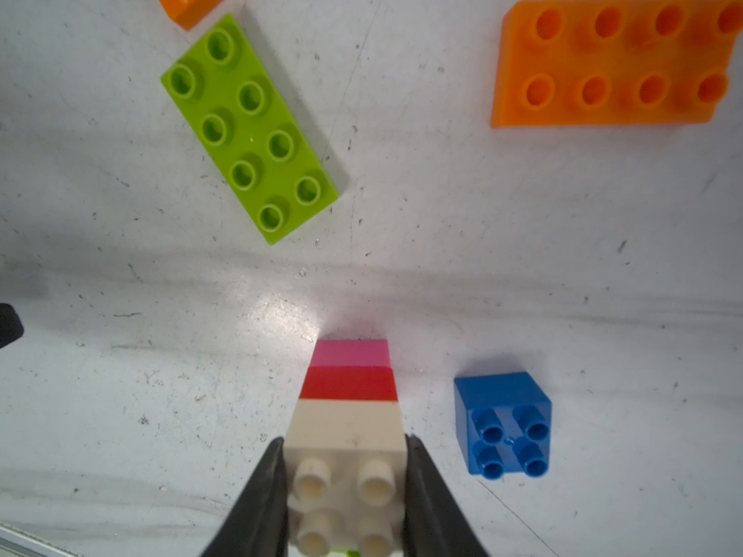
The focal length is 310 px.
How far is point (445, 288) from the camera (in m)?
0.127
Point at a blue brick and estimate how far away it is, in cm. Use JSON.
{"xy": [503, 423], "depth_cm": 12.0}
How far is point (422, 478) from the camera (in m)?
0.075
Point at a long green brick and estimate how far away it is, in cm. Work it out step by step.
Position in the image: (250, 131)
Edges: (210, 155), (286, 105)
Apparent size = sqrt((286 - 210)^2 + (155 - 105)^2) = 91 px
Actual size: about 3.1 cm
Depth = focal length * actual size / apparent size = 310 * 3.1 / 91 = 10.6 cm
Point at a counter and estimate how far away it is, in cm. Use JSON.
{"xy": [106, 409], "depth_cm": 15.5}
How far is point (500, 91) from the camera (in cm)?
10.2
